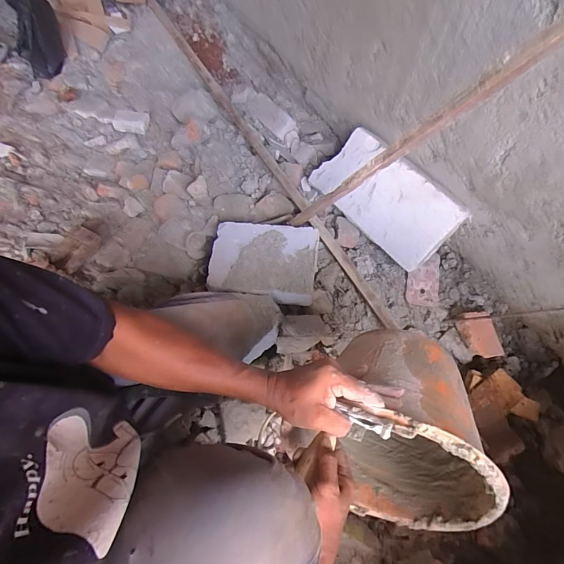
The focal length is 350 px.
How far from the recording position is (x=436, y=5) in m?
0.624

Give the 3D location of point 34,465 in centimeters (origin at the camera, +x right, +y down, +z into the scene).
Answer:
(-18.9, 14.0, 26.5)

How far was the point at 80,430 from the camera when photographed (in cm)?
34.0

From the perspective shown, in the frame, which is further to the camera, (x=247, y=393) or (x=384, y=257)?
(x=384, y=257)

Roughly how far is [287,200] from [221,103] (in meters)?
0.387

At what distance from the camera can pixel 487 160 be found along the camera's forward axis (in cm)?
71.0

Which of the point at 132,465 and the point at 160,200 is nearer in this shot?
the point at 132,465

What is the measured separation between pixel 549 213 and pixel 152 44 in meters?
1.220

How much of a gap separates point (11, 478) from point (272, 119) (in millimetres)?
1081

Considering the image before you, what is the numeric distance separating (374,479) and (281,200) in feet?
2.317

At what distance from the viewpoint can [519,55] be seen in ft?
1.188

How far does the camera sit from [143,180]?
1007mm

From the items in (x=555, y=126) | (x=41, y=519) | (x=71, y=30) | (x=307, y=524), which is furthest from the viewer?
(x=71, y=30)

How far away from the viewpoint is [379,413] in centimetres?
39.2

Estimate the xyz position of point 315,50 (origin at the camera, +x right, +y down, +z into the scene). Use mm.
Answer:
(92, -624, 938)

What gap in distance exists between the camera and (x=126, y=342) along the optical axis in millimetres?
400

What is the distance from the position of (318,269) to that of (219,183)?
39.9 cm

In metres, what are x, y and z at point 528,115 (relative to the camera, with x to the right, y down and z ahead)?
(0.428, -0.288, 0.603)

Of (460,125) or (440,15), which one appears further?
(460,125)

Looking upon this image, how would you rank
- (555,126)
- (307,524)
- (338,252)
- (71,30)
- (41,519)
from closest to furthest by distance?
(41,519), (307,524), (555,126), (338,252), (71,30)

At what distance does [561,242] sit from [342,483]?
61.6cm

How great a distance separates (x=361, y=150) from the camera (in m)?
0.865

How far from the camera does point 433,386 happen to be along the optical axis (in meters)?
0.453
